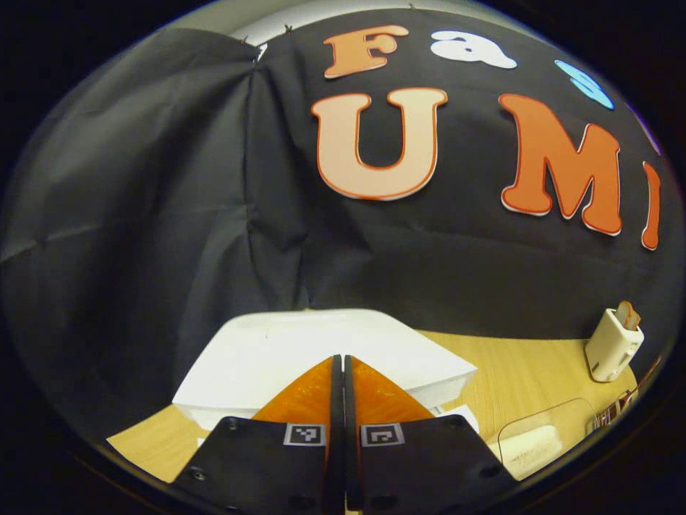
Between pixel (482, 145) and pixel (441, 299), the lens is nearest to pixel (482, 145).
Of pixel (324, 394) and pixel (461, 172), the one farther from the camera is pixel (461, 172).
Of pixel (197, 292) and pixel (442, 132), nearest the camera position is pixel (442, 132).
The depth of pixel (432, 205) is 17.9 inches.
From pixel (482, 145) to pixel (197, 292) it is 32.2 inches.
